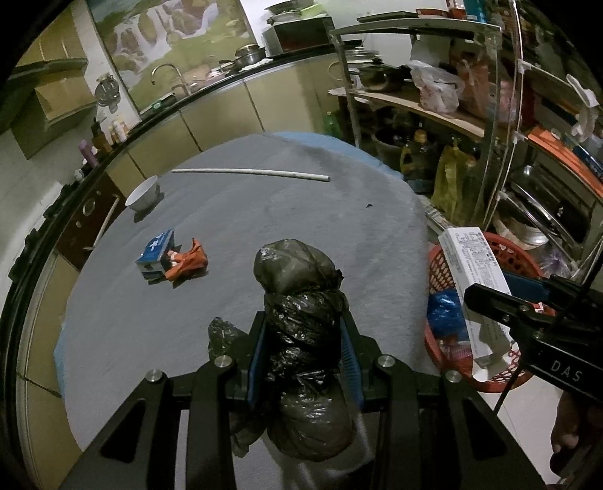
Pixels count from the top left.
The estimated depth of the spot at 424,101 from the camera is 0.49 m.
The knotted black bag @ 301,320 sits 0.10 m from the camera.
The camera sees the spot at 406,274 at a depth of 0.23 m.
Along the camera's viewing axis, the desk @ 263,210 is 0.36 m out.
